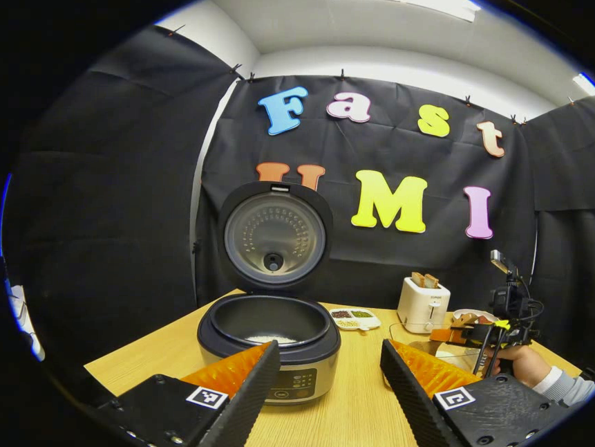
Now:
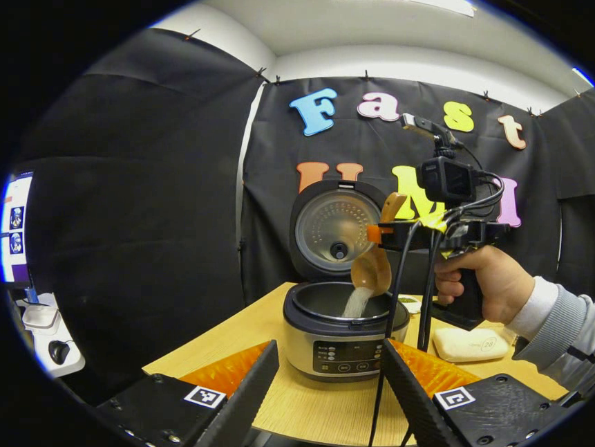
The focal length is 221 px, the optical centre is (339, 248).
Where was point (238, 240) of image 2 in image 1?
[192, 241]
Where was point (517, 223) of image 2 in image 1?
[488, 234]
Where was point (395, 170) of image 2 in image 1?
[359, 174]
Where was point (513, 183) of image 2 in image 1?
[486, 192]
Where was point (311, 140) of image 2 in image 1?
[275, 139]
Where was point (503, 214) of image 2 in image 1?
[473, 224]
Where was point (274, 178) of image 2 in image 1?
[232, 178]
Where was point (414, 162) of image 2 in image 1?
[381, 166]
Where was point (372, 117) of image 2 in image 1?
[341, 117]
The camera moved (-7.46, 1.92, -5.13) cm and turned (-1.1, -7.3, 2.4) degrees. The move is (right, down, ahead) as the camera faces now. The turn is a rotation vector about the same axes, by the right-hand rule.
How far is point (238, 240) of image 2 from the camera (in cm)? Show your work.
In image 1: (192, 241)
Lens distortion: too large to triangulate
Depth ~ 100.9 cm
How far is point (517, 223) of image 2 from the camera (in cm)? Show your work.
In image 1: (488, 234)
Lens distortion: too large to triangulate
Depth ~ 81.8 cm
